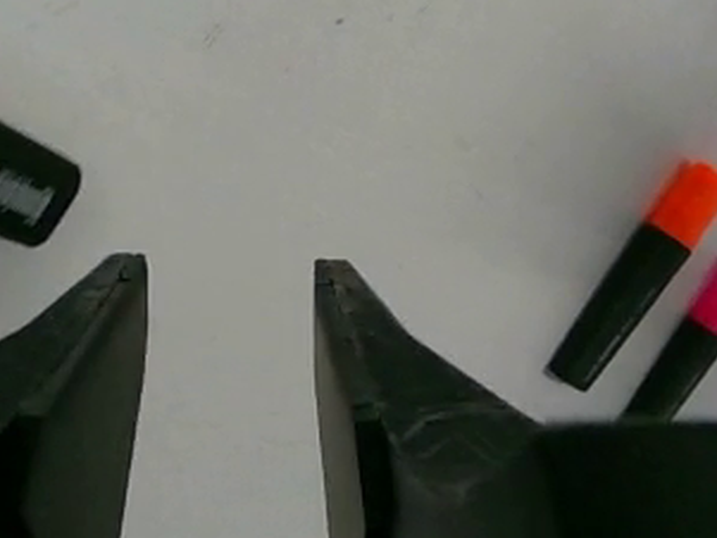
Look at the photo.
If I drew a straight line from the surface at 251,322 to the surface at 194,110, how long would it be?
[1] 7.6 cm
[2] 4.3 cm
[1] 7.6 cm
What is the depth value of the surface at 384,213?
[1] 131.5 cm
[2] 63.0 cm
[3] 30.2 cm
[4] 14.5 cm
[3] 30.2 cm
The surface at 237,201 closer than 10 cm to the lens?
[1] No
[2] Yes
[1] No
